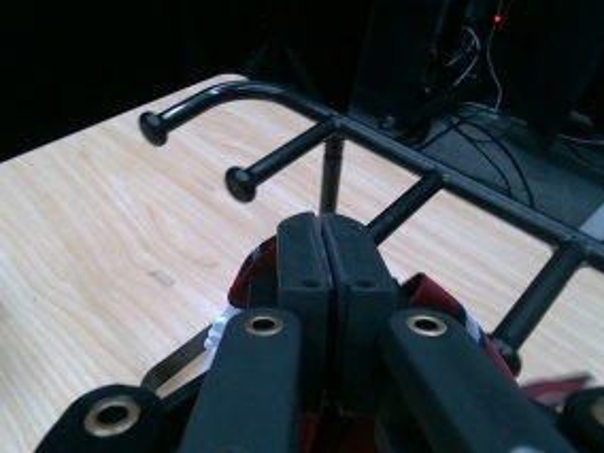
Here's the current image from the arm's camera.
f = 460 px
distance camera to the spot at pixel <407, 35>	56.5 inches.
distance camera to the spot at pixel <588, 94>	68.2 inches.
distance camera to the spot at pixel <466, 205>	17.3 inches.
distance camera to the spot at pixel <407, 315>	2.9 inches.
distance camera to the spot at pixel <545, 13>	59.4 inches.
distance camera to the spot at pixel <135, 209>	16.1 inches.
